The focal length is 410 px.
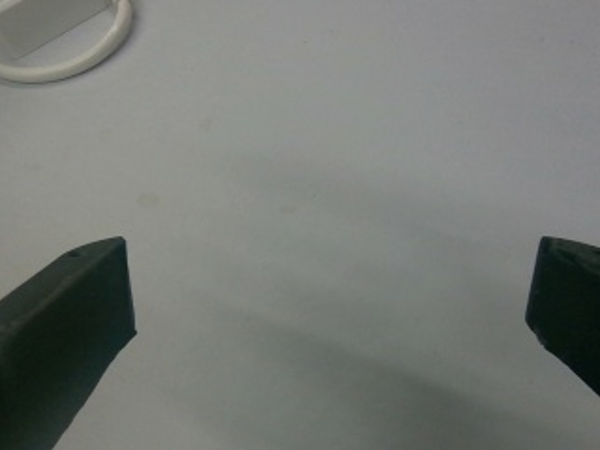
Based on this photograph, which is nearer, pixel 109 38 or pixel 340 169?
pixel 340 169

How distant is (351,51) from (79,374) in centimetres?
17.9

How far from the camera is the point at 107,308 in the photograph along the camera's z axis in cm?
7.8

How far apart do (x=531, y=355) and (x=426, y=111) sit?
103mm

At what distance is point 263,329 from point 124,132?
0.375ft

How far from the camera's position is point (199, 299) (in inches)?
5.75

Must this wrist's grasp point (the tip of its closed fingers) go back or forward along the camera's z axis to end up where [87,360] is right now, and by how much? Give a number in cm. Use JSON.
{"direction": "back", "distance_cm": 4.0}

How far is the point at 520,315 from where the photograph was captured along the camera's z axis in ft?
0.44

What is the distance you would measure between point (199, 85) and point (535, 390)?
18.3 centimetres

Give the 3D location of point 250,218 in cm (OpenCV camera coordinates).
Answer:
(-2.0, -0.3, 15.9)

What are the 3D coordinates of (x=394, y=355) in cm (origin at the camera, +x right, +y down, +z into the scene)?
(3.0, 4.2, 13.2)

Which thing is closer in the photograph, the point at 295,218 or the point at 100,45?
the point at 295,218

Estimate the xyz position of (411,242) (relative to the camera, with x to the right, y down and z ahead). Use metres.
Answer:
(0.040, 0.006, 0.149)

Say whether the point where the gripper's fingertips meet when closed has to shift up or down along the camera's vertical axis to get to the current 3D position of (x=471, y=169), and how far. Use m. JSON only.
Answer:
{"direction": "up", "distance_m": 0.028}

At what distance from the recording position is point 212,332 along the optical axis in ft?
0.46

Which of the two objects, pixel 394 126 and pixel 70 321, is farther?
pixel 394 126

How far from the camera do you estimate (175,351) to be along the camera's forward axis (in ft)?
0.45

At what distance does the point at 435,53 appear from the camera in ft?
0.63

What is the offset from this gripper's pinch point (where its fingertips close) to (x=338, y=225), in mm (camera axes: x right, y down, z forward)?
(8, -6, 42)

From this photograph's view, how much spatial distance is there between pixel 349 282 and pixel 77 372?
94 mm

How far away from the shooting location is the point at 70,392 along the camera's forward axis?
0.07 meters

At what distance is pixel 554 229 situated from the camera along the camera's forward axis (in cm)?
14.7

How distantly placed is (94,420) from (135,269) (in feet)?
0.17

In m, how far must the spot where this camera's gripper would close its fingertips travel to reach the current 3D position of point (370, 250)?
0.04

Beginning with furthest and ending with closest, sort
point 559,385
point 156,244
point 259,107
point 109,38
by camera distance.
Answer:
point 109,38
point 259,107
point 156,244
point 559,385

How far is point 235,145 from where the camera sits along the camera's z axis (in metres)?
0.18

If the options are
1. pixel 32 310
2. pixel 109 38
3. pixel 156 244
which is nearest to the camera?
pixel 32 310
